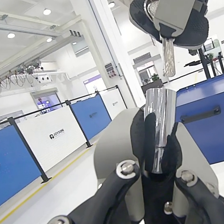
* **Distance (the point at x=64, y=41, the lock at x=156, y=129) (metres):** 6.40
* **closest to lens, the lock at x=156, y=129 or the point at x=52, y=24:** lock at x=156, y=129
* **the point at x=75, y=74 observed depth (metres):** 6.66
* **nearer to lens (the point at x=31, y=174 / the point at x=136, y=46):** point at x=31, y=174
